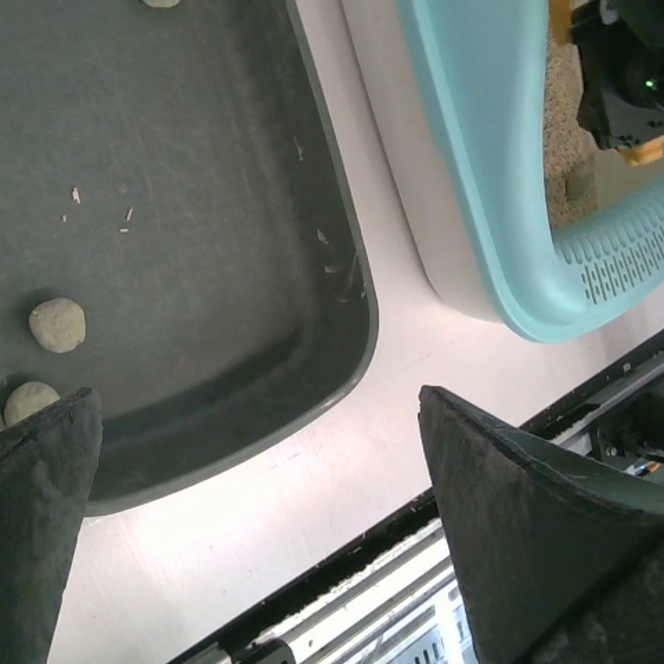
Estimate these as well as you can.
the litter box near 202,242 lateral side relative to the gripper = Left.
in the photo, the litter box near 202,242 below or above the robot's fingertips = Above.
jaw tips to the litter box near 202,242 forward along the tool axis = 20.5 cm.
